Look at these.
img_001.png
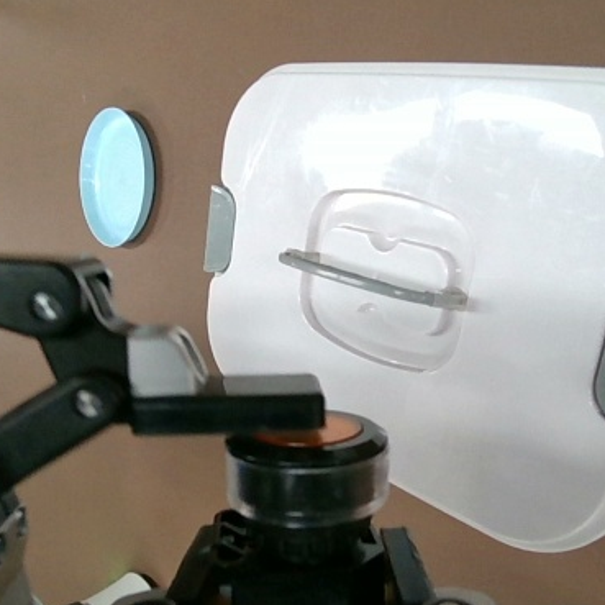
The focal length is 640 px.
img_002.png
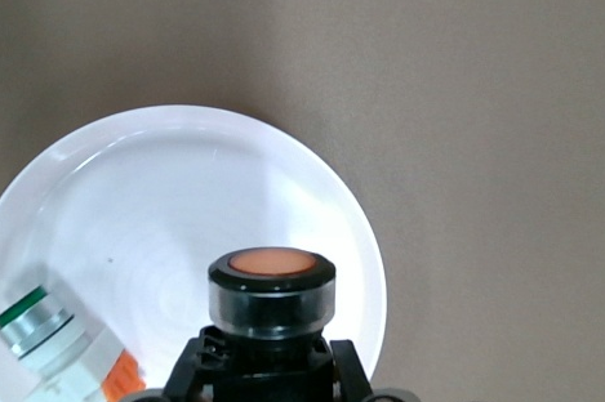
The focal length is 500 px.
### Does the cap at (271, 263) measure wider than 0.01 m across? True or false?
true

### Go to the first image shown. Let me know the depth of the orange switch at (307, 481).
Somewhere near 0.123 m.

